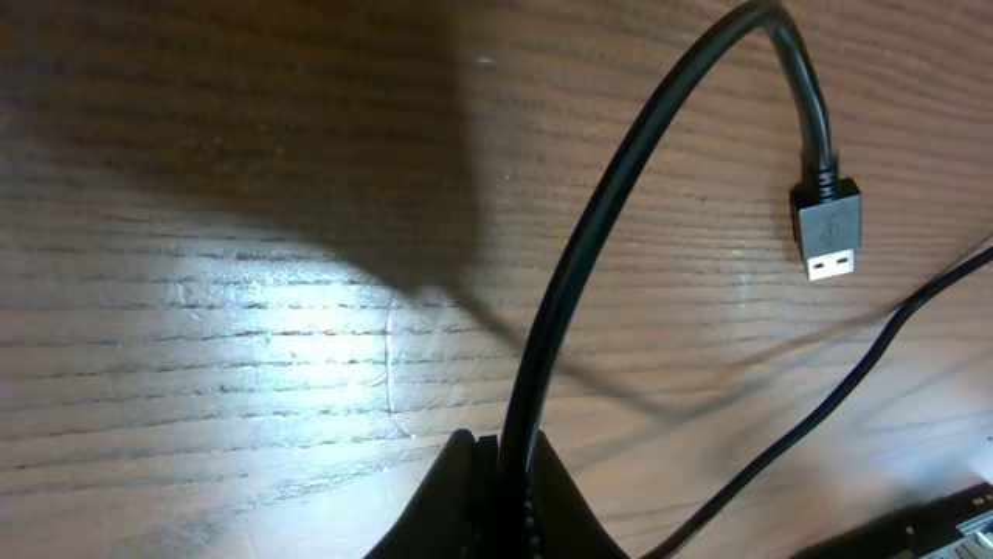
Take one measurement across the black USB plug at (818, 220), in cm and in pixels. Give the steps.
Real span ≈ 1.8 cm
Edges: (792, 224), (860, 216)
Apparent span = sqrt((860 - 792)^2 + (224 - 216)^2) = 68 px
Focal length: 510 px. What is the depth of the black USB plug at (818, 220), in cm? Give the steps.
Depth = focal length * real span / apparent span = 510 * 1.8 / 68 = 13.5 cm
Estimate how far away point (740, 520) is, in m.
0.270
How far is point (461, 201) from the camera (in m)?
0.097
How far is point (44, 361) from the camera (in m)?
0.085
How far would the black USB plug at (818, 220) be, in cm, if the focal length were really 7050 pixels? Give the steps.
Depth = focal length * real span / apparent span = 7050 * 1.8 / 68 = 186.6 cm
